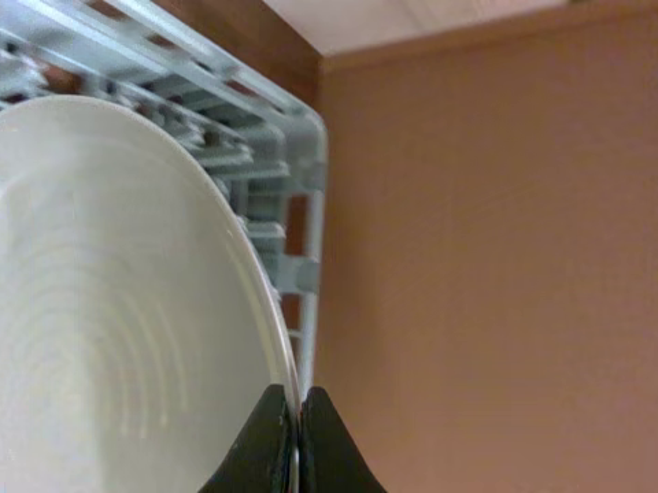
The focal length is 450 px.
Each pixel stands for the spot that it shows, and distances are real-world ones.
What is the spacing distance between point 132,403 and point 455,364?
388 mm

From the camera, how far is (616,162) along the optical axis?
17.74 inches

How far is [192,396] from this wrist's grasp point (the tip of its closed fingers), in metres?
0.066

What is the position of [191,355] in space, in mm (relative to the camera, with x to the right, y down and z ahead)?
(-47, 37, 147)

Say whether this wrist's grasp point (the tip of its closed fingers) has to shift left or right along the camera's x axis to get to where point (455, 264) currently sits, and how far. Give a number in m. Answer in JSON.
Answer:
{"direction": "right", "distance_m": 0.145}

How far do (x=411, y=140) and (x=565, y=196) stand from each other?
0.173 meters

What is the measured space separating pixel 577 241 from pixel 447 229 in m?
0.123

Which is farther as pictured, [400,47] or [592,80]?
[400,47]

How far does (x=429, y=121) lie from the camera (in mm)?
532

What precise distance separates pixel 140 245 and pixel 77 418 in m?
0.074

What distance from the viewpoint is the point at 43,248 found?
161mm

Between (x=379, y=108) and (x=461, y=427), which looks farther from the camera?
(x=379, y=108)

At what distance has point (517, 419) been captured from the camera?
0.449 meters

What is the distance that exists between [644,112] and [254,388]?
0.480m

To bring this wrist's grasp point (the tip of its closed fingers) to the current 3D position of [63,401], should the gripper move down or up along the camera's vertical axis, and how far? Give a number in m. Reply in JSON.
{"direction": "down", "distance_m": 0.026}

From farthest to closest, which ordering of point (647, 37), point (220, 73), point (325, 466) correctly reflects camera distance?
point (647, 37) > point (220, 73) > point (325, 466)

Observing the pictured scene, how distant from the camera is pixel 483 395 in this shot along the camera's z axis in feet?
1.523

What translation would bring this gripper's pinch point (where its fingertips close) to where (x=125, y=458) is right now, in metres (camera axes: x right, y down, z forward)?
(-0.066, 0.043, 0.062)

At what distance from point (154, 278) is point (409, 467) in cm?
42.8

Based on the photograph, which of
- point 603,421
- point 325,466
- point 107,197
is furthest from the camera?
point 603,421

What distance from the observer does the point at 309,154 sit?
0.432 m

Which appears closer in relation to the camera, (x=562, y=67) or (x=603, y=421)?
(x=603, y=421)

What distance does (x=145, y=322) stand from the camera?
0.154m

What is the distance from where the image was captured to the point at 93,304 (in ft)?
0.522

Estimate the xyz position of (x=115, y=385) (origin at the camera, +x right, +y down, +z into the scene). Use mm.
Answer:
(-79, 52, 158)

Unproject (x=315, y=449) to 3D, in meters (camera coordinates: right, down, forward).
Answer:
(-0.002, 0.030, 0.065)

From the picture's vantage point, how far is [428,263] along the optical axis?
19.95 inches
